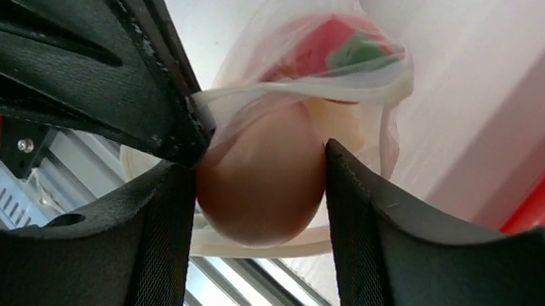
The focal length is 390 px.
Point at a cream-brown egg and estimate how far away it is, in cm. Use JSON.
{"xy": [261, 181], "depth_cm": 13.3}
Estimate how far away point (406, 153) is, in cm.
25.9
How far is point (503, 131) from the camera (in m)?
0.239
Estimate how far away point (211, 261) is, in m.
0.301
